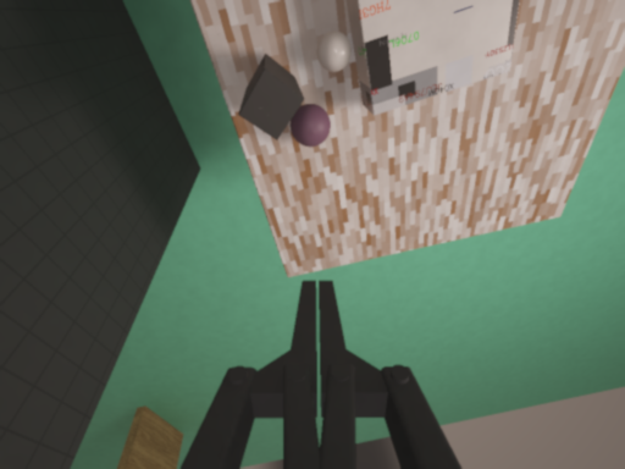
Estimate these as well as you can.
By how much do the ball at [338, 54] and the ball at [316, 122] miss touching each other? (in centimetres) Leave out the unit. 4.2
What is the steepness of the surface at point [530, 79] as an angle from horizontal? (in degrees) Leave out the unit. 0
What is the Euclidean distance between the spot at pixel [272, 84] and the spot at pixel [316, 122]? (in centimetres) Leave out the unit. 11.1
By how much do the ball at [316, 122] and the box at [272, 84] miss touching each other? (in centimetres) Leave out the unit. 2.0
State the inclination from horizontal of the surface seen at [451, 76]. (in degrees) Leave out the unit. 0
